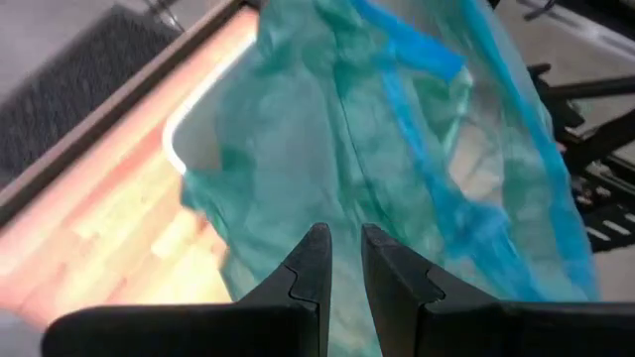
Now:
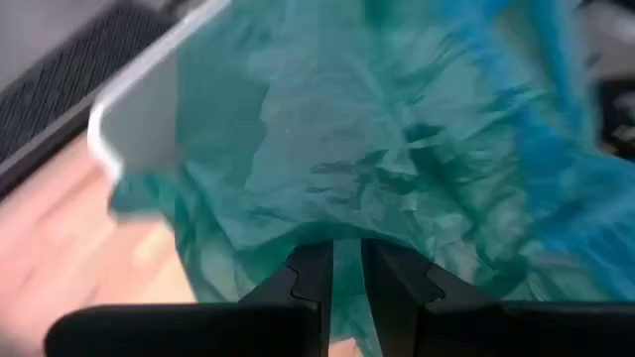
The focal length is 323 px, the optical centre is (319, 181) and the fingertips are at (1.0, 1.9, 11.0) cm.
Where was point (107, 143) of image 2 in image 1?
[177, 154]
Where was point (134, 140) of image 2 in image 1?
[191, 151]
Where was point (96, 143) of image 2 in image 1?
[171, 155]
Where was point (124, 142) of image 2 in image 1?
[186, 152]
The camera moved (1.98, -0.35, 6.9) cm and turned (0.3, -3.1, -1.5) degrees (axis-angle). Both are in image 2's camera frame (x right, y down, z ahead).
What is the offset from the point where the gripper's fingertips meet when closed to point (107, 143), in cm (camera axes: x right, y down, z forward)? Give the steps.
In image 1: (177, 154)
Lens distortion: small
Without the rotation = (177, 154) rotated by (-0.3, 3.1, 1.5) degrees = (198, 153)
Disparity in x = 198 - 107 = 91 px
Pixels from centre = 198 - 319 = -121 px
Depth = (focal length · move right - pixels from centre · move ahead) / disparity = (323 · 1.98 - (-121) · 6.9) / 91 = (639.54 - (-834.9)) / 91 = 1474.44 / 91 = 16.2 cm
Right of the camera ≈ -10.8 cm
Down from the camera ≈ -2.0 cm
Offset = (right, down, depth) - fingertips = (-10.8, -2.0, 16.2) - (1.0, 1.9, 11.0) = (-11.8, -3.9, 5.2) cm
Between the fingers? no
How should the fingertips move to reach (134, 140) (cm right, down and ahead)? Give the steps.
In image 1: (191, 151)
Lens distortion: small
Without the rotation = (191, 151) rotated by (-0.3, 3.1, 1.5) degrees = (212, 150)
Disparity in x = 212 - 134 = 78 px
Pixels from centre = 212 - 319 = -107 px
Depth = (focal length · move right - pixels from centre · move ahead) / disparity = (323 · 1.98 - (-107) · 6.9) / 78 = (639.54 - (-738.3)) / 78 = 1377.84 / 78 = 17.7 cm
Right of the camera ≈ -10.3 cm
Down from the camera ≈ -2.3 cm
Offset = (right, down, depth) - fingertips = (-10.3, -2.3, 17.7) - (1.0, 1.9, 11.0) = (-11.3, -4.2, 6.7) cm
Between the fingers? no
